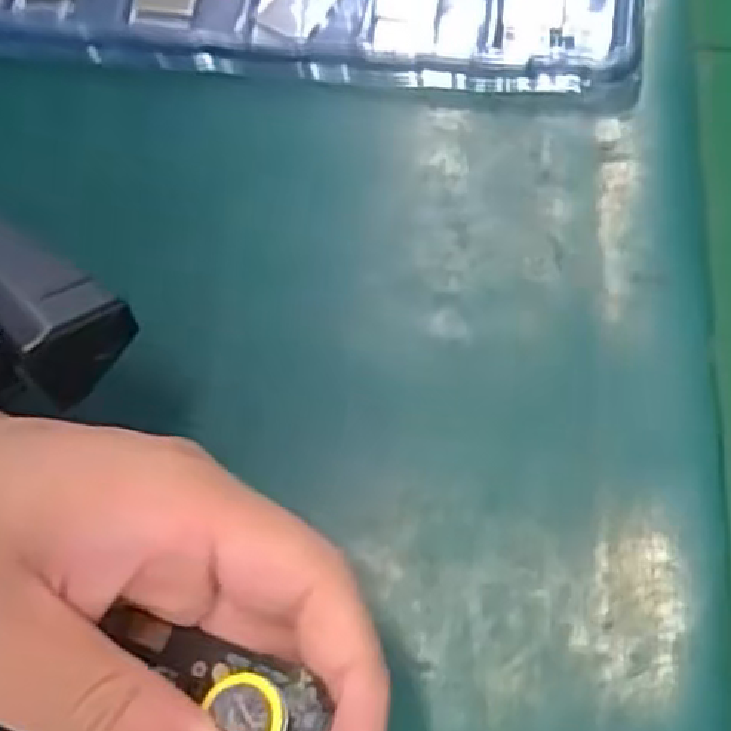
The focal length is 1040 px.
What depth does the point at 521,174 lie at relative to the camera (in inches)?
14.35

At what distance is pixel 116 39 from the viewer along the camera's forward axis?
1.281 feet

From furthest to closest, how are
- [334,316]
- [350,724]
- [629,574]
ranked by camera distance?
[334,316]
[629,574]
[350,724]

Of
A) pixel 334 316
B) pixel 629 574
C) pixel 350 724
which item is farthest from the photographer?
pixel 334 316

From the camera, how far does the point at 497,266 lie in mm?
355

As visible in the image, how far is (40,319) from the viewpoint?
269 millimetres

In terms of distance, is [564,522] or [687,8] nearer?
[564,522]

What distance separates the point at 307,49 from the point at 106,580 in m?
0.217

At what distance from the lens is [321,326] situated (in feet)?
1.159

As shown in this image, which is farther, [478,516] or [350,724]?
[478,516]

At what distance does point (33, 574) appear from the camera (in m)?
0.238

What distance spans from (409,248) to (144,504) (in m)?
0.156

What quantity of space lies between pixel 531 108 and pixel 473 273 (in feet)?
0.230

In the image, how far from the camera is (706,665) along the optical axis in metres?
0.309

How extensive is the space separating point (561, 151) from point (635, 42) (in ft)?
0.155

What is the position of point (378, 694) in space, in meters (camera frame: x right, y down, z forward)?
(0.004, 0.071, 0.238)

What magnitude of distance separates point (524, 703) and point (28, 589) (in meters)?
0.147

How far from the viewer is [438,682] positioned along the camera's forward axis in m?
0.316

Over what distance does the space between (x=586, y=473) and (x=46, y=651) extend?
0.167 m

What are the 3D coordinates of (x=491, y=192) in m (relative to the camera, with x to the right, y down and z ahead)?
(0.046, -0.062, 0.364)

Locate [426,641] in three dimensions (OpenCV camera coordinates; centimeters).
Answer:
(1.9, 8.0, 31.9)

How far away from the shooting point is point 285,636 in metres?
0.254
